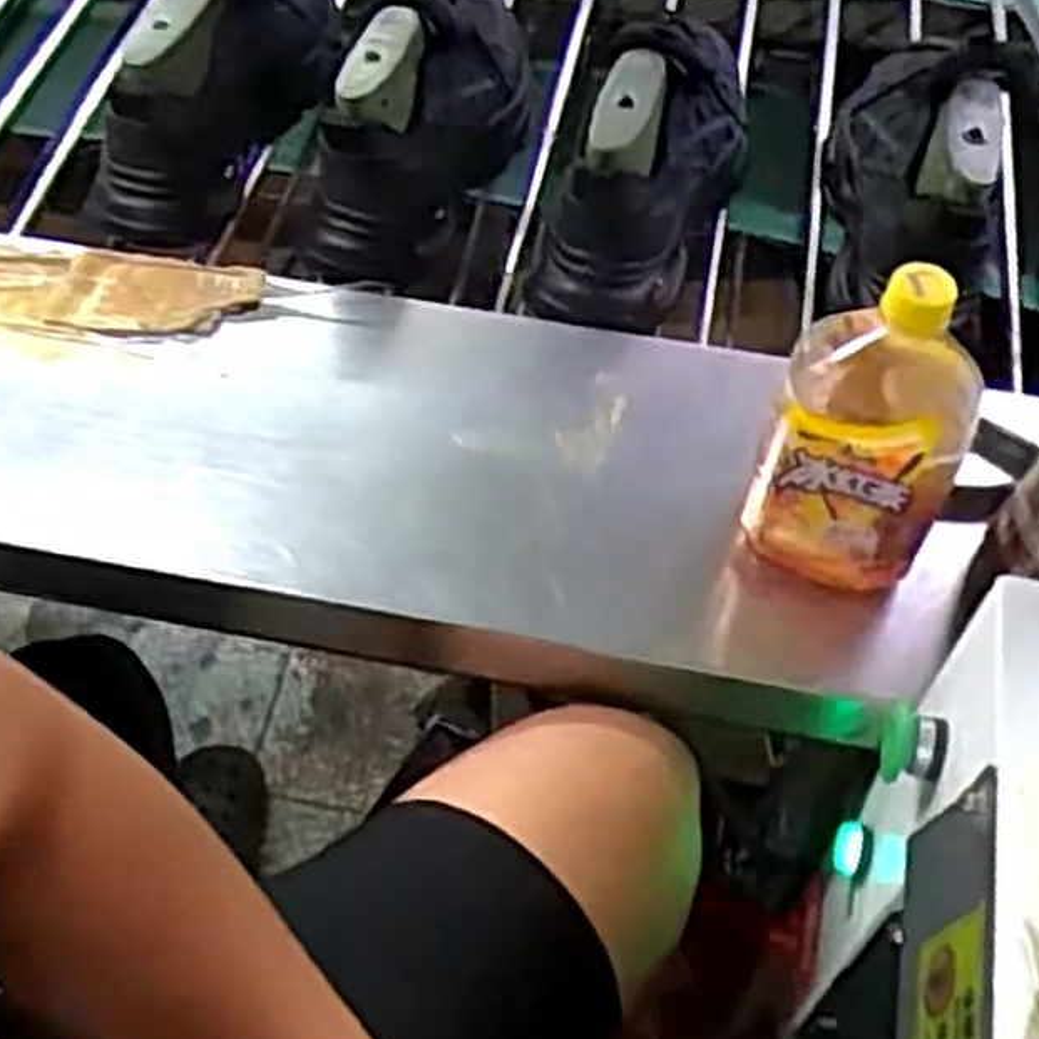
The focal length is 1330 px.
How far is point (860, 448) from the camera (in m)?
0.638
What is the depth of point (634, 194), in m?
0.859
